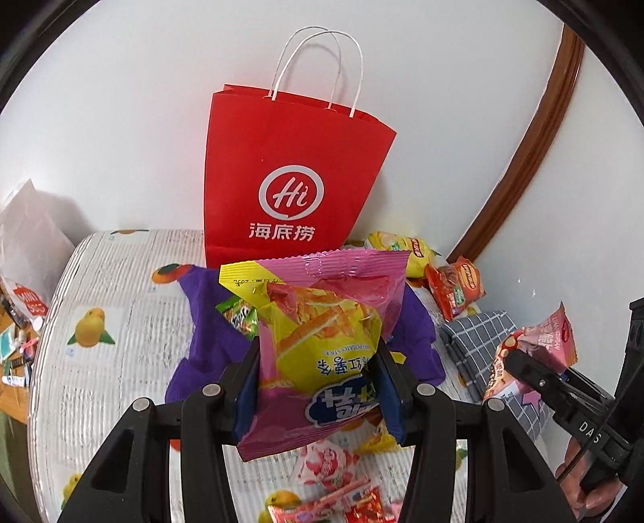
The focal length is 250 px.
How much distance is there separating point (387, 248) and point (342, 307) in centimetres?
41.3

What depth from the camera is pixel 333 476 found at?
0.203 meters

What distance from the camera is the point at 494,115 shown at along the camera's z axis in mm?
348

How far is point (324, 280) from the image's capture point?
12.1 cm

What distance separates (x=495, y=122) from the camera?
14.30 inches

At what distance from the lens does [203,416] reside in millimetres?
59

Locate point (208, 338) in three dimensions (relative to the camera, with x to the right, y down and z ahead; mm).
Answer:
(-131, 72, 272)

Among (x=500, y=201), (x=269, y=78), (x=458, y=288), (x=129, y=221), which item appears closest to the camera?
(x=269, y=78)

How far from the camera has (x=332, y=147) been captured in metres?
0.264

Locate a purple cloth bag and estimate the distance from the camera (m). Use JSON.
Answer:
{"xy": [201, 346], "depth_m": 0.254}

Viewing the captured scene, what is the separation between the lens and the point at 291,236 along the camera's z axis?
1.184 feet

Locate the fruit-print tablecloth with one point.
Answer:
(100, 321)

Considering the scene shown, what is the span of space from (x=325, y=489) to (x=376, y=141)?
0.419 metres

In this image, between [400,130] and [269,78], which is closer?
[269,78]

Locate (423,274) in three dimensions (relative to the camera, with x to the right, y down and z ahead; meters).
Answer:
(0.234, -0.010, 0.509)

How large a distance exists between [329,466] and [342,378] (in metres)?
0.210

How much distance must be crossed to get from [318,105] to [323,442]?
0.451 m

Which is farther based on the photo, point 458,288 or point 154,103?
point 458,288

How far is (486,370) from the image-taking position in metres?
0.347
